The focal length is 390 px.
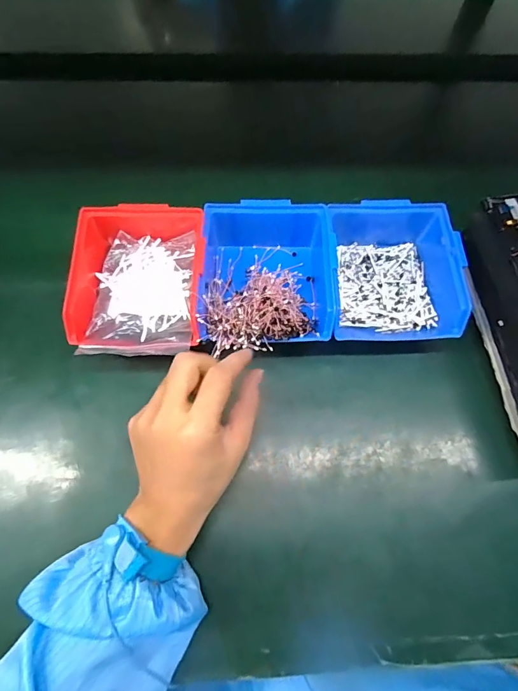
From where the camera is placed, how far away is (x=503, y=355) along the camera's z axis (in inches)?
14.83

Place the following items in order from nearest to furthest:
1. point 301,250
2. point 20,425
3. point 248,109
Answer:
point 20,425 < point 301,250 < point 248,109

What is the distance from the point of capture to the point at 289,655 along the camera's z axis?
30.5 centimetres

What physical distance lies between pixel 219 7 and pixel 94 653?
1.29 m

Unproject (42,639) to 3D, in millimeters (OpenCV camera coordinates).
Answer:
(-142, 193, 257)

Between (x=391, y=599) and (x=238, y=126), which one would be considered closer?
(x=391, y=599)

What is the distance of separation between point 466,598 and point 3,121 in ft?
2.35

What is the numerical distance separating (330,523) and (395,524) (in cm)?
5.6

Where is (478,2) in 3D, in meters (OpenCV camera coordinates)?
(0.459, -0.719, 0.822)

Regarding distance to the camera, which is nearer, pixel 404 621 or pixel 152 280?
pixel 404 621

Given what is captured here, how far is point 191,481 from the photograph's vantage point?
0.28 m

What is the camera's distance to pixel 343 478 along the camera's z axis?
1.168 feet

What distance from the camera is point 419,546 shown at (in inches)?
13.21

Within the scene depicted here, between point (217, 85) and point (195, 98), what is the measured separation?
0.04m

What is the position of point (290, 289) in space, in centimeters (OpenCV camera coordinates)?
(3.3, -5.8, 40.6)

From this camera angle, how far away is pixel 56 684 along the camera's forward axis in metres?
0.25

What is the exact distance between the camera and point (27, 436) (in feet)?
1.19

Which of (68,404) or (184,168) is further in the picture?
(184,168)

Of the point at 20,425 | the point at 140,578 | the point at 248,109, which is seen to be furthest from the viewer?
the point at 248,109

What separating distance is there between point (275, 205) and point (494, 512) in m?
0.35

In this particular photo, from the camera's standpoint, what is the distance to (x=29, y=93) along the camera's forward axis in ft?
1.65

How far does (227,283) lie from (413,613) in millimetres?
338

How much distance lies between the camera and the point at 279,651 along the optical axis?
0.30m
